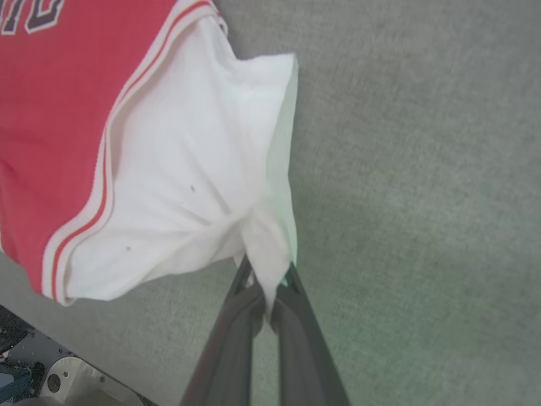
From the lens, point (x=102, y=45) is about fourteen centimetres away.
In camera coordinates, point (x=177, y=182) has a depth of thirteen centimetres.
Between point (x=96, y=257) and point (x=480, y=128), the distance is nineteen centimetres.
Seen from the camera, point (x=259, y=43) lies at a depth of fourteen centimetres.
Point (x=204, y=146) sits thirteen centimetres from the camera.
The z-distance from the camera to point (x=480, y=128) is thirteen centimetres.
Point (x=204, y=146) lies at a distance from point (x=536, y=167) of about fifteen centimetres.
